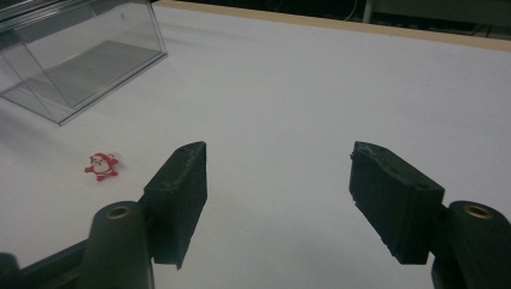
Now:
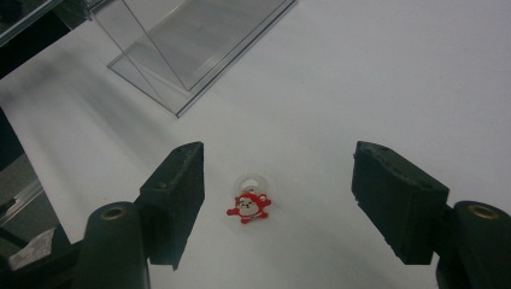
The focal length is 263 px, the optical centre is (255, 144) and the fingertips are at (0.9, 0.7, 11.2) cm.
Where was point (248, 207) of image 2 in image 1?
[100, 165]
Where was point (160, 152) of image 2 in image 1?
[40, 149]
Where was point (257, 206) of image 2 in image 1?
[107, 164]
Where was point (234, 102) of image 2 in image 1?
[108, 114]
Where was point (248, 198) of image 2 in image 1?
[99, 157]
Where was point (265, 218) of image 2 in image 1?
[115, 176]
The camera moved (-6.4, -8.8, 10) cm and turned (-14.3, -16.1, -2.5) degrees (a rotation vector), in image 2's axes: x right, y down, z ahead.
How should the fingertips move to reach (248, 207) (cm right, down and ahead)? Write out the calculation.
Same point in image 1: (100, 165)
Lens distortion: small
Without the rotation = (100, 165) rotated by (14.3, 16.1, 2.5) degrees = (187, 95)
Disparity in y = 95 - 207 = -112 px
Pixels from centre = 95 - 144 = -49 px
Depth = (focal length × move down - pixels from centre × move ahead) / disparity = (263 × (-8.8) - (-49) × 10) / (-112) = (-2314.4 - (-490)) / (-112) = -1824.4 / (-112) = 16.3 cm
Right of the camera = (x - centre x) × depth / focal length = (248 - 255) × 16.3 / 263 = -0.4 cm
Down from the camera = (y - centre y) × depth / focal length = (207 - 144) × 16.3 / 263 = 3.9 cm
Offset = (right, down, depth) - fingertips = (-0.4, 3.9, 16.3) - (0.9, 0.7, 11.2) = (-1.3, 3.2, 5.1) cm
Is that point where the fingertips would close? no
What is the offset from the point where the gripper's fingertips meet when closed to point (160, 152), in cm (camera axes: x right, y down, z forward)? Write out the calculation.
Same point in image 1: (40, 149)
Lens distortion: small
Without the rotation = (40, 149) rotated by (14.3, 16.1, 2.5) degrees = (140, 80)
Disparity in y = 80 - 152 = -72 px
Pixels from centre = 80 - 144 = -64 px
Depth = (focal length × move down - pixels from centre × move ahead) / disparity = (263 × (-8.8) - (-64) × 10) / (-72) = (-2314.4 - (-640)) / (-72) = -1674.4 / (-72) = 23.3 cm
Right of the camera = (x - centre x) × depth / focal length = (160 - 255) × 23.3 / 263 = -8.4 cm
Down from the camera = (y - centre y) × depth / focal length = (152 - 144) × 23.3 / 263 = 0.7 cm
Offset = (right, down, depth) - fingertips = (-8.4, 0.7, 23.3) - (0.9, 0.7, 11.2) = (-9.3, 0.0, 12.1) cm
Is that point where the fingertips would close? no
